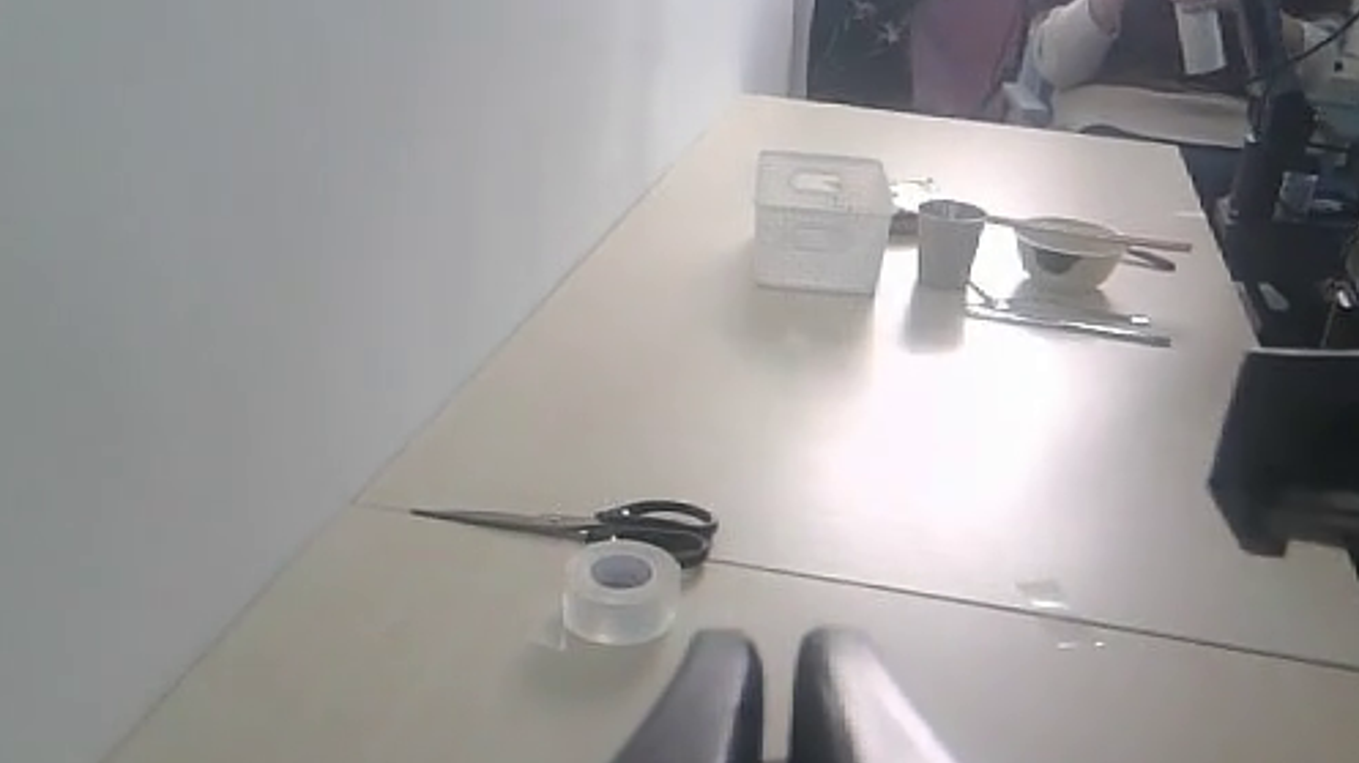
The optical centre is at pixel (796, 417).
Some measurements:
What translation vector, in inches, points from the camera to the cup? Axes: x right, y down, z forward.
5.8, -6.6, 50.8
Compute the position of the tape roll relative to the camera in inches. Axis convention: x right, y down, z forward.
-3.9, 3.9, 30.6
